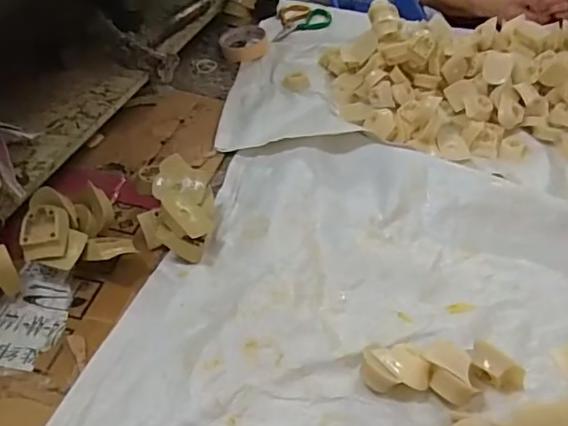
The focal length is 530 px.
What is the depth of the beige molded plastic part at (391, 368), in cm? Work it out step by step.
Opposite edges: (361, 369), (430, 366)
True span ≈ 5.9 cm
Span in pixels = √((430 − 361)² + (369 − 366)²) = 69 px
Distance = focal length × true span / span in pixels = 530 × 5.9 / 69 = 45.3 cm
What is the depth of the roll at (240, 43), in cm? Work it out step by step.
Opposite edges: (219, 43), (268, 43)
True span ≈ 8.7 cm
Span in pixels = 268 − 219 = 49 px
Distance = focal length × true span / span in pixels = 530 × 8.7 / 49 = 94.1 cm
